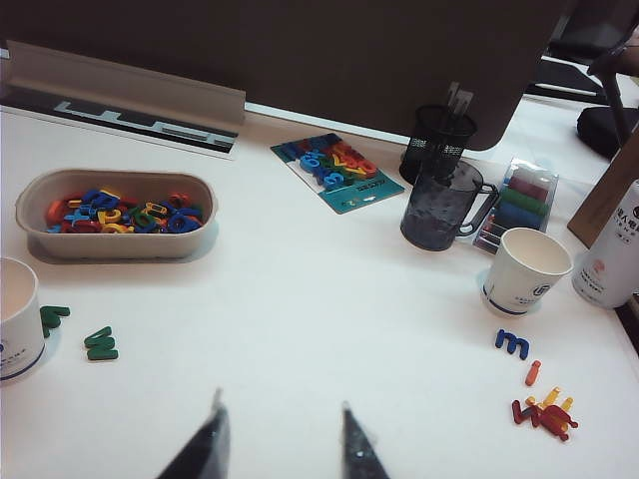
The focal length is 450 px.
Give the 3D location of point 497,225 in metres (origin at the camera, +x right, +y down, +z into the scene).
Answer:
(0.224, -0.017, 0.592)

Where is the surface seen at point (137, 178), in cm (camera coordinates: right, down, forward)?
(-21.5, -6.9, 52.0)

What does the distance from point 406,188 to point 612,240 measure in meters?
0.27

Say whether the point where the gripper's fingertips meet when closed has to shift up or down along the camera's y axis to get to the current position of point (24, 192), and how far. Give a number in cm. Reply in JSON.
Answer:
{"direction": "up", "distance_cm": 8.4}

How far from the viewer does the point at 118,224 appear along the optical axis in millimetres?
490

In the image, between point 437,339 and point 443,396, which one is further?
point 437,339

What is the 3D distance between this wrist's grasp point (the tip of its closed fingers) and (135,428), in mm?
319

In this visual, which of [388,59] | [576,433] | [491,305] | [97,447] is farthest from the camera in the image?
[388,59]

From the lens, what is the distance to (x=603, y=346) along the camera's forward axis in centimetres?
51.3

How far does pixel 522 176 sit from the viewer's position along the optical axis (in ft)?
2.25

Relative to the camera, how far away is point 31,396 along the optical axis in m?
0.36

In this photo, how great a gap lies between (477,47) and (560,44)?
1.483 ft

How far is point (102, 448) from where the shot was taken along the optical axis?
34.3cm

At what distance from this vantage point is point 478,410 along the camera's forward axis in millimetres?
425

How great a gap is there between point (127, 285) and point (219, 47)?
41.4 cm

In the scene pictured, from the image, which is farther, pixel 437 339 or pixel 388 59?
pixel 388 59

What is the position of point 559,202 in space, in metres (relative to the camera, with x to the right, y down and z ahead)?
(0.378, -0.058, 0.735)

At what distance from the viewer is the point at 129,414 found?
366 mm

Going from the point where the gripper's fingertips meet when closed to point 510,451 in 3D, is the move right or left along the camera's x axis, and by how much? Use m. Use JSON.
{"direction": "right", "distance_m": 0.172}

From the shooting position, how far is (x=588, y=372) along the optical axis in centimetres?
48.2

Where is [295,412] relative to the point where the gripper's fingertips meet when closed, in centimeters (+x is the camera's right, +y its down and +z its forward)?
(-1.7, 11.3, 29.5)

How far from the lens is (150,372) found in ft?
1.30

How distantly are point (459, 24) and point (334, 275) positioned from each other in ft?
1.32

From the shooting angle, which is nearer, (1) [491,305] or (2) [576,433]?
(2) [576,433]

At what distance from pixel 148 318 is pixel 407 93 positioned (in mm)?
506

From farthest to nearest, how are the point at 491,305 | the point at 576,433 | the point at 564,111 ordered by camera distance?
the point at 564,111
the point at 491,305
the point at 576,433

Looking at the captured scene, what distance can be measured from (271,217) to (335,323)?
0.18m
